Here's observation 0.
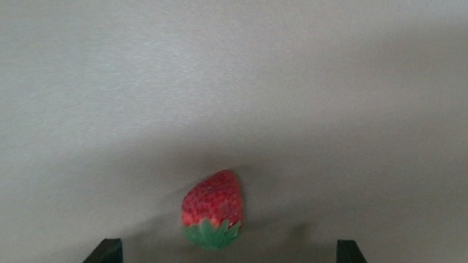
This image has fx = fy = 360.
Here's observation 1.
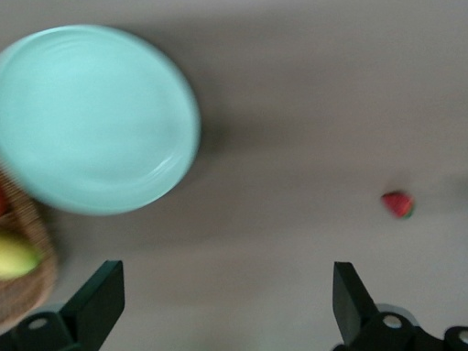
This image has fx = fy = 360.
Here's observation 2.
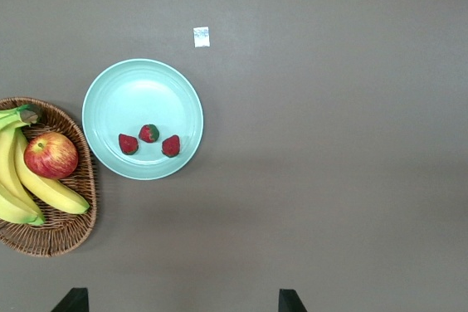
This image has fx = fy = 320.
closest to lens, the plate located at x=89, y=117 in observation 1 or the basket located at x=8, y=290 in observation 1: the plate
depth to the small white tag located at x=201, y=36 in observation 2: 0.519m
